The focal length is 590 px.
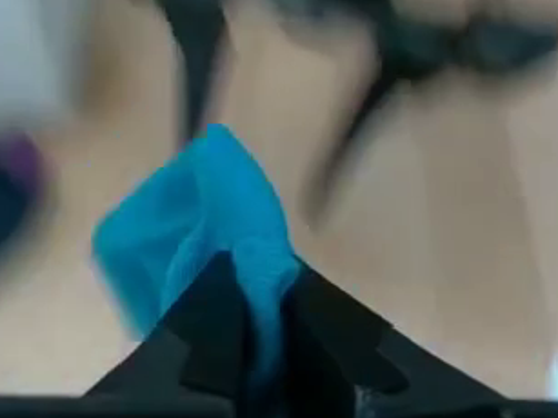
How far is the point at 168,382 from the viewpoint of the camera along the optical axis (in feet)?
0.201

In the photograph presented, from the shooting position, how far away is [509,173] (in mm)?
325

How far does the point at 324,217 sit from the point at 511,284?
0.090 m

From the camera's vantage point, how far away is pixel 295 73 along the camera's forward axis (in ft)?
1.243

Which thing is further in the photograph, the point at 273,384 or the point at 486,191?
the point at 486,191

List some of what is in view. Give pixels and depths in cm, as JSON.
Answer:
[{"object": "teal sock", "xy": [233, 217], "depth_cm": 10.6}]

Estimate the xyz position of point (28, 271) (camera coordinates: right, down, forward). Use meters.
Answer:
(-0.131, 0.033, 0.292)

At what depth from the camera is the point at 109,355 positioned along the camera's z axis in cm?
26.5

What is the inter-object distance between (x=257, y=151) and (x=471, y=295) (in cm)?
13.4

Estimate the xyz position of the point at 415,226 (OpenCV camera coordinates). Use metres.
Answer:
(0.065, 0.008, 0.306)

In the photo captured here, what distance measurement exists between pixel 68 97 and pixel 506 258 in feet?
0.897

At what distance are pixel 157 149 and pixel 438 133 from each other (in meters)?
0.160

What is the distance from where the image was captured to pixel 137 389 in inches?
2.34

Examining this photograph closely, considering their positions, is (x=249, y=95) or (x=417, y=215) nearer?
(x=417, y=215)

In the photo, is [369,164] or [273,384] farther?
[369,164]

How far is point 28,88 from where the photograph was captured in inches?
13.51

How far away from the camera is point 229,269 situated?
99 millimetres

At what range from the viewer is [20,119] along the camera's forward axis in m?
0.361
